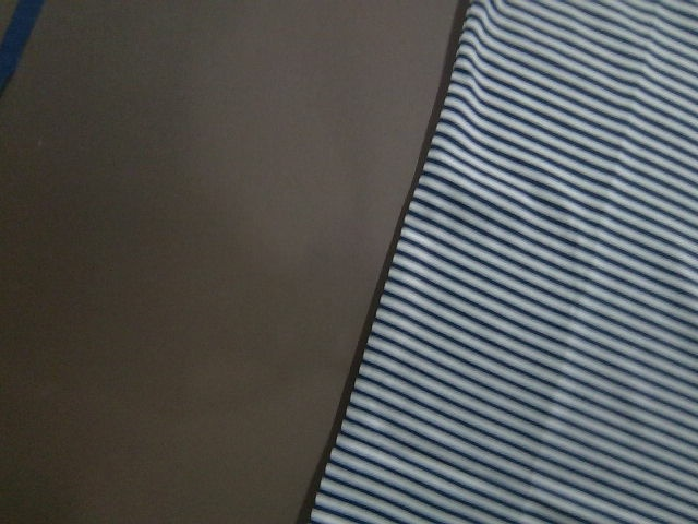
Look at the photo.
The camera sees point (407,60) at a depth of twenty-three centimetres.
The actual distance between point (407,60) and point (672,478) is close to twenty-one centimetres.
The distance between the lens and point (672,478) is twenty-two centimetres.
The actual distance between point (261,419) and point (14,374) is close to ten centimetres.
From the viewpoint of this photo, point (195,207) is twenty-two centimetres away.
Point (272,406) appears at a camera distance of twenty-one centimetres.
